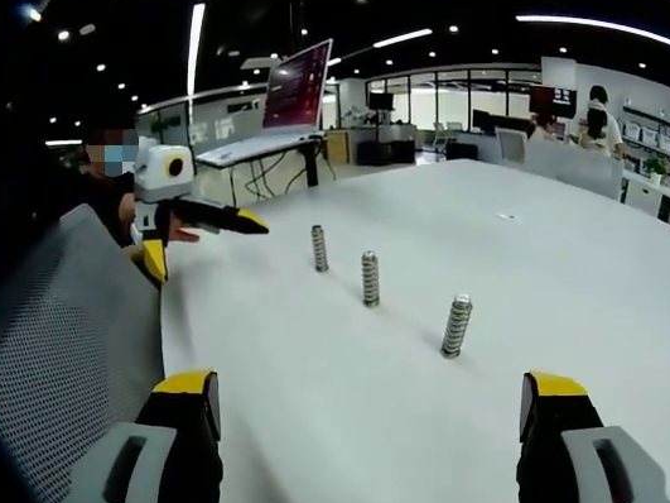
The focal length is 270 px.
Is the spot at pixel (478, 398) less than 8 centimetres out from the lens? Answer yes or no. no
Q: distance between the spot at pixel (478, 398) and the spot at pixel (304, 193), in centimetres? approx. 62.7 centimetres
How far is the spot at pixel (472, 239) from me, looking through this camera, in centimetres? approx. 37.3 centimetres
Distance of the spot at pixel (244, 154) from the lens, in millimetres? approx. 506 millimetres
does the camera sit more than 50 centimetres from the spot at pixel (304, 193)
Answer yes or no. yes
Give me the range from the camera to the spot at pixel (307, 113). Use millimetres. approx. 588 millimetres
